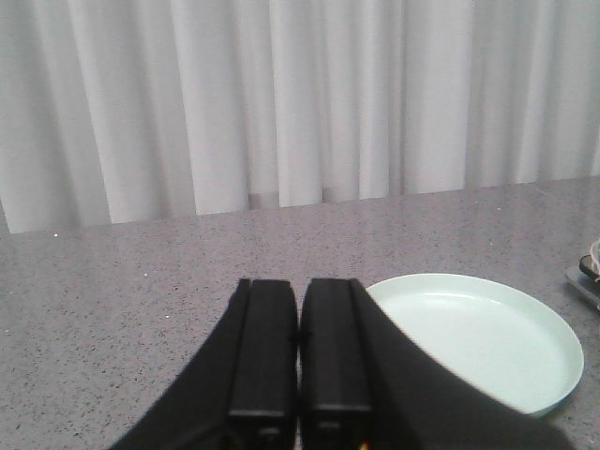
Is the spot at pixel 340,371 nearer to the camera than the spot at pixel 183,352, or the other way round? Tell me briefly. That's the spot at pixel 340,371.
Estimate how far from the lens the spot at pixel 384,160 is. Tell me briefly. Looks like 729 mm.
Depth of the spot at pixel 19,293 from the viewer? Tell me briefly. Roughly 533 mm from the viewpoint.
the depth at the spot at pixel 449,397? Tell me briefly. Looks like 68 mm.
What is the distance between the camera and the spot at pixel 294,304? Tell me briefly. Roughly 105 mm from the viewpoint.
